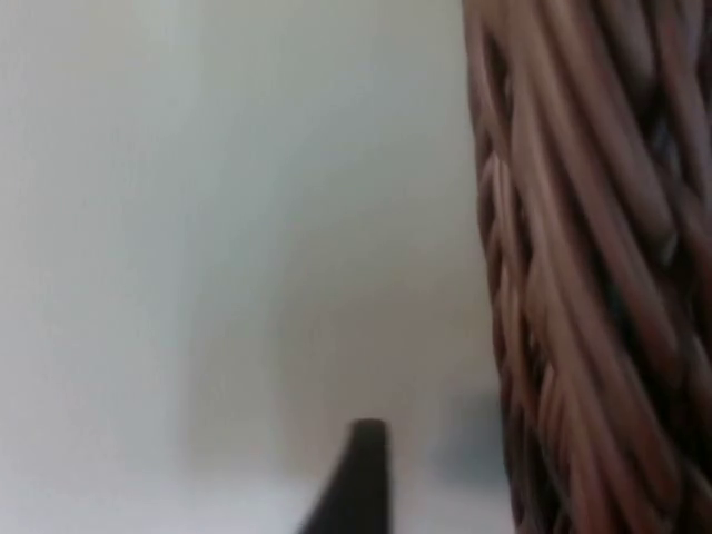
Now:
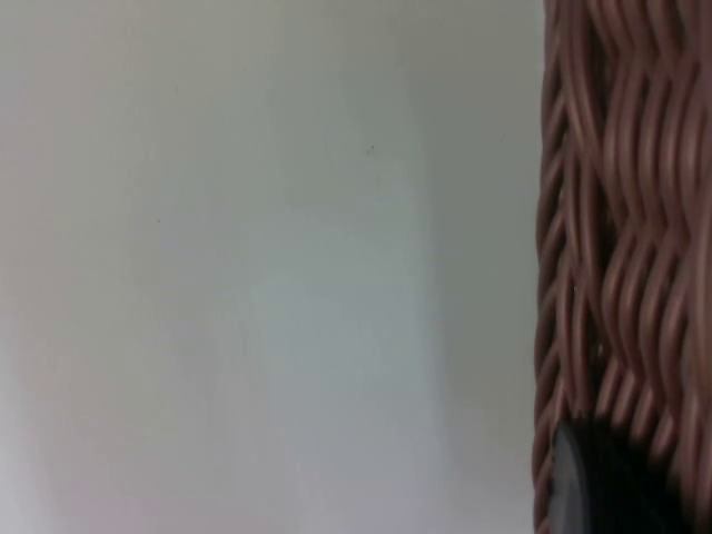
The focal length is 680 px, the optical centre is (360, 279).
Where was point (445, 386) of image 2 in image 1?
out of view
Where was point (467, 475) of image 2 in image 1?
out of view
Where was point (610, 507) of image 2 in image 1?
on the gripper
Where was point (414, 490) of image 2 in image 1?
out of view
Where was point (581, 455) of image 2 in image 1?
on the gripper
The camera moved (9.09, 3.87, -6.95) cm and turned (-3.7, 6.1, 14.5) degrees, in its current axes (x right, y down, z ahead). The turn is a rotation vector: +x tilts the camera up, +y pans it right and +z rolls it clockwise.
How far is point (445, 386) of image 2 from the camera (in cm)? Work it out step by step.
Match in image 1: out of view, so can't triangulate
Depth ≈ 26.7 cm
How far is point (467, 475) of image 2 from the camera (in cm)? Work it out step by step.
Match in image 1: out of view, so can't triangulate
Depth ≈ 28.2 cm
